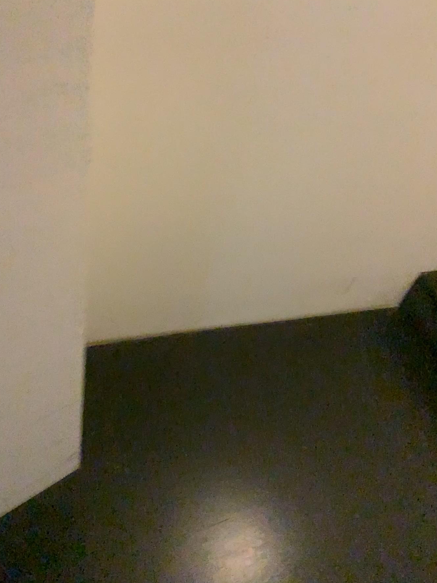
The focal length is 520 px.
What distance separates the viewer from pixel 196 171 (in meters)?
1.20

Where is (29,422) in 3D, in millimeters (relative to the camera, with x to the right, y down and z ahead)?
(-361, 250, 994)

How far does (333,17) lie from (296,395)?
101 cm

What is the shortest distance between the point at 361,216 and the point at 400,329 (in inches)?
22.4

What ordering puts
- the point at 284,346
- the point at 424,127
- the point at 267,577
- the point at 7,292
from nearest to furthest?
the point at 7,292 < the point at 267,577 < the point at 424,127 < the point at 284,346

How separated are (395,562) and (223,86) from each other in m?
1.19

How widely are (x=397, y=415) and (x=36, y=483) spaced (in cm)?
105

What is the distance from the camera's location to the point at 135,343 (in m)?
1.57

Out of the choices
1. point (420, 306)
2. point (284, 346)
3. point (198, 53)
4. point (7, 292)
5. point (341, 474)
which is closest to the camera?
point (7, 292)

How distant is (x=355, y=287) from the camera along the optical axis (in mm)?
1753

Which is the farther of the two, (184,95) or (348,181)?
(348,181)

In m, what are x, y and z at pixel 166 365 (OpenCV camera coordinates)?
(-0.15, 0.22, 1.55)

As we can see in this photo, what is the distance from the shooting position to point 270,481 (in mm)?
1359

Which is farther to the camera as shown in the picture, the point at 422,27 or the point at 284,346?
the point at 284,346

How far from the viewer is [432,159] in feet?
4.56

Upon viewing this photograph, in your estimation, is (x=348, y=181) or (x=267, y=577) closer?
(x=267, y=577)

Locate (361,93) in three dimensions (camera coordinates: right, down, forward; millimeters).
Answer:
(317, -442, 1161)

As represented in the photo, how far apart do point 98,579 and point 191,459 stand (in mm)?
352

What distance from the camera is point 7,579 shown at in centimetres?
111

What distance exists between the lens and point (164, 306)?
5.03ft

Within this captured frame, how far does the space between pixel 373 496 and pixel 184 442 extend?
52 cm

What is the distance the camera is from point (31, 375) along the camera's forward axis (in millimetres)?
894

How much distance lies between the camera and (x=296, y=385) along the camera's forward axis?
1.59 metres
